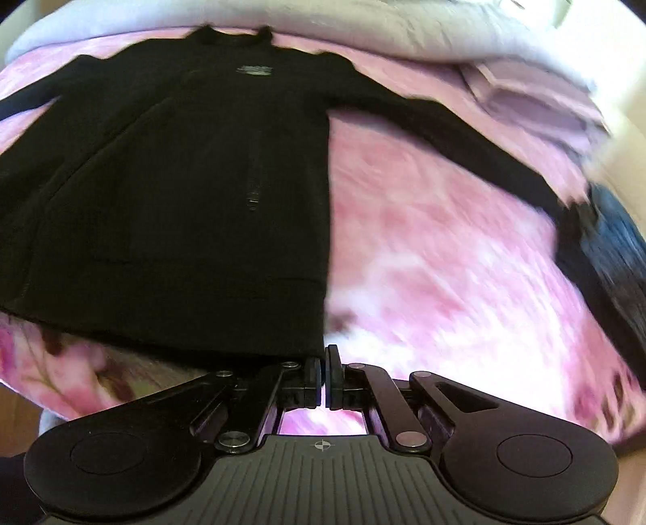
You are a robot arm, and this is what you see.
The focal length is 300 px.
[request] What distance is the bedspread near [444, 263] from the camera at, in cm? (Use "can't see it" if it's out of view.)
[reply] 29.5
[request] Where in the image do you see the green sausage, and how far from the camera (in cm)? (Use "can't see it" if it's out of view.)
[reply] can't see it
